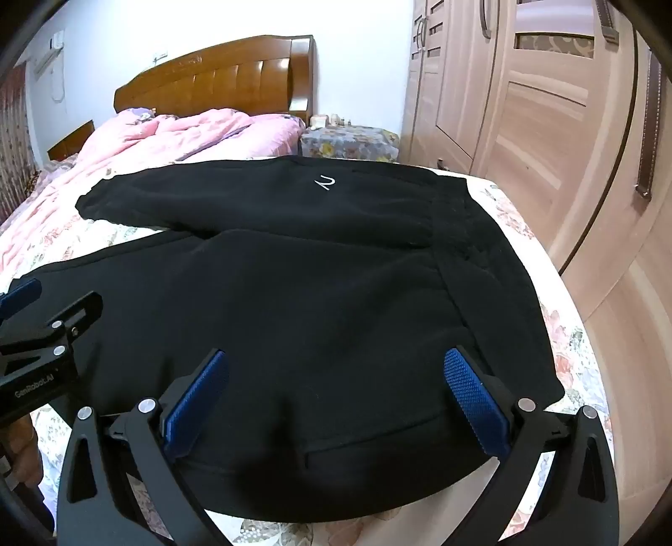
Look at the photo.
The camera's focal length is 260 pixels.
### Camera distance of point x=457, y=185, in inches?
Its depth is about 14.4 in.

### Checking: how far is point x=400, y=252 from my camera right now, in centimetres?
That's 26.1 cm.

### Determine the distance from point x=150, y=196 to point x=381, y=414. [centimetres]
~42.6 cm

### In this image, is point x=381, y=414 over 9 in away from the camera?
No.

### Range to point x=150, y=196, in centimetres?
Somewhere near 32.2 cm.

